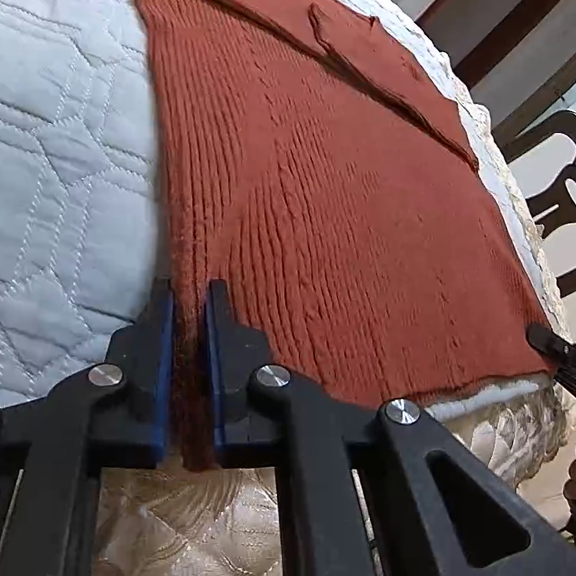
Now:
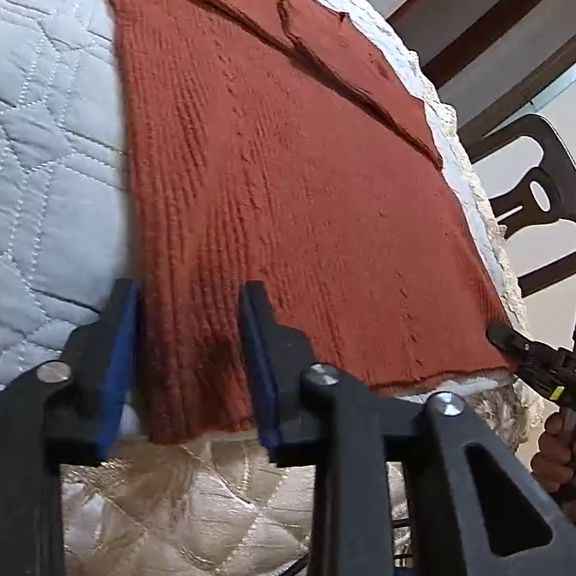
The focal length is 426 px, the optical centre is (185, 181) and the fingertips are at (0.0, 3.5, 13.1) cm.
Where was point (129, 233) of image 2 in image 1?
[167, 246]
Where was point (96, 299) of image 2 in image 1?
[137, 312]
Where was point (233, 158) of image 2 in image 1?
[269, 167]
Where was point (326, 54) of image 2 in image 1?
[358, 60]
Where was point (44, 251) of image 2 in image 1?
[85, 265]
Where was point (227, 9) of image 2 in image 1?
[257, 18]
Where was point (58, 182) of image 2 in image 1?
[97, 196]
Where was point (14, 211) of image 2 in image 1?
[55, 226]
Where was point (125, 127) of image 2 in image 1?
[159, 140]
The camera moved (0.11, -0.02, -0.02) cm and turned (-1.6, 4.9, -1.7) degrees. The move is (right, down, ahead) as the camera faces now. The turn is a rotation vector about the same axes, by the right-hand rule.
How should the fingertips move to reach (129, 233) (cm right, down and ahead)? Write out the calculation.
Same point in image 1: (167, 246)
Lens distortion: small
Without the rotation = (167, 246) rotated by (1.6, -4.9, 1.7) degrees = (129, 233)
Shift in x = 129 - 129 = 0 px, too small to triangulate
Estimated depth ≈ 13.9 cm
Right of the camera = (x - centre x) · depth / focal length = (129 - 185) · 13.9 / 426 = -1.8 cm
Down from the camera = (y - centre y) · depth / focal length = (233 - 181) · 13.9 / 426 = 1.7 cm
From the fingertips = (right, down, depth) - fingertips = (-1.8, 1.7, 13.9) - (0.0, 3.5, 13.1) = (-1.8, -1.8, 0.8) cm
Between the fingers? maybe
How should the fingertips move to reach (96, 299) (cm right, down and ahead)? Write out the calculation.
Same point in image 1: (137, 312)
Lens distortion: small
Without the rotation = (137, 312) rotated by (1.6, -4.9, 1.7) degrees = (96, 299)
Shift in x = 96 - 96 = 0 px, too small to triangulate
Estimated depth ≈ 11.9 cm
Right of the camera ≈ -2.6 cm
Down from the camera ≈ 3.4 cm
From the fingertips = (right, down, depth) - fingertips = (-2.6, 3.4, 11.9) - (0.0, 3.5, 13.1) = (-2.6, -0.1, -1.2) cm
Between the fingers? maybe
